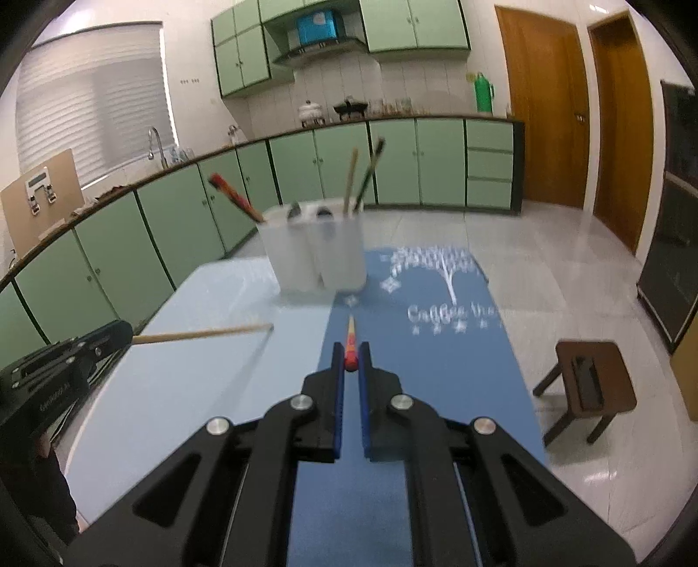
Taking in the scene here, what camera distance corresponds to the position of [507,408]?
207 millimetres

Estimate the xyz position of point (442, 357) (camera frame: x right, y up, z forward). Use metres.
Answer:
(0.102, -0.080, 0.276)

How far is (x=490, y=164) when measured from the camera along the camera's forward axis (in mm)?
1655

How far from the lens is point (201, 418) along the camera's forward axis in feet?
0.788

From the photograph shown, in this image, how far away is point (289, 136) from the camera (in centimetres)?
202.2

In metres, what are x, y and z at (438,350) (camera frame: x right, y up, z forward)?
(0.100, -0.073, 0.286)

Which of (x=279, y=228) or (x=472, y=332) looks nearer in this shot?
(x=472, y=332)

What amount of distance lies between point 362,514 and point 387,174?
7.022 ft

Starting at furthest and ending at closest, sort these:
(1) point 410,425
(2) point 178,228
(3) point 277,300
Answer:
(2) point 178,228 > (3) point 277,300 > (1) point 410,425

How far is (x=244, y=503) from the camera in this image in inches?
1.46

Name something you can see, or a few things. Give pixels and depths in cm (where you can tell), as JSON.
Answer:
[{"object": "red-and-orange chopstick", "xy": [350, 344]}, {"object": "darker blue mat", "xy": [436, 384], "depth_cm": 25.0}]

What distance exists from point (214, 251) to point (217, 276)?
139.1 cm

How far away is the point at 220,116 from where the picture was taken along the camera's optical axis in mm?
2079

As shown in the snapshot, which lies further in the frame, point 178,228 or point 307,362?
point 178,228

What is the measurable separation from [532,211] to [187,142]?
3111 millimetres

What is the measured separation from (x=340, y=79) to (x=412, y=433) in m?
2.823

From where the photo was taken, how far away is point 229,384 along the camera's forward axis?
0.280m

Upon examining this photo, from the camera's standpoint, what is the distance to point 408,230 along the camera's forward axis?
178.2 centimetres
